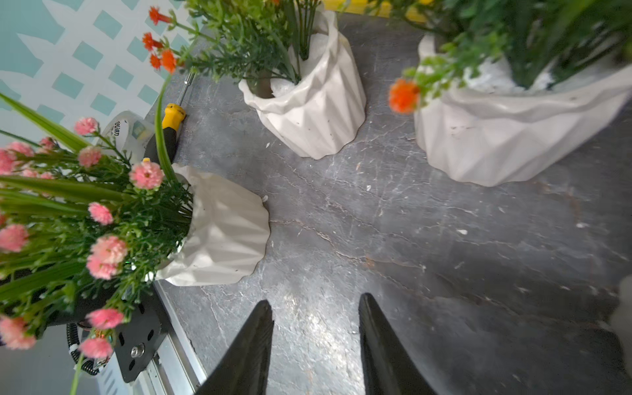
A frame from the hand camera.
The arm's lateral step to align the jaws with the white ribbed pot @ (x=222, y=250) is 69 mm to the left.
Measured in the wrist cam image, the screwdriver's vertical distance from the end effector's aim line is 40 mm up.
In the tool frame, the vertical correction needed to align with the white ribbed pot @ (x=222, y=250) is 25 mm down.
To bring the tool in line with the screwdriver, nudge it left.
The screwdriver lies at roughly 327 mm from the camera.
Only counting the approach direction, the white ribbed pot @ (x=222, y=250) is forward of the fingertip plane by 69 mm.
